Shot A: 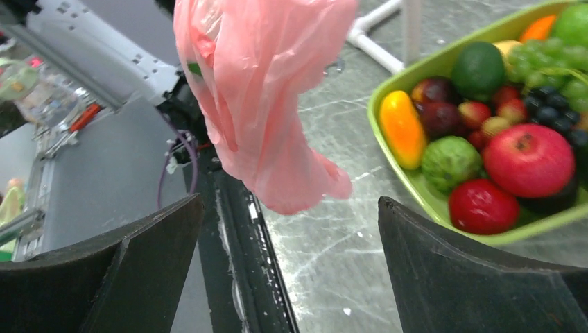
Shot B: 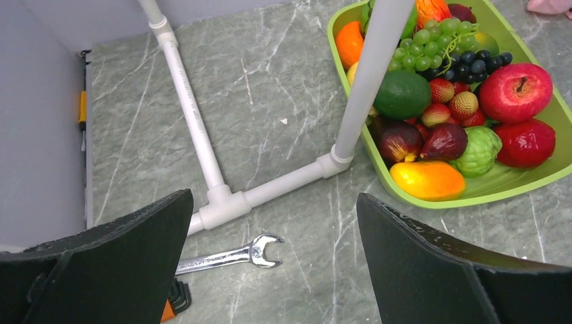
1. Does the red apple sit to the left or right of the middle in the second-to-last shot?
right
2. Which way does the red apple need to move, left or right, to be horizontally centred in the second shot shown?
left
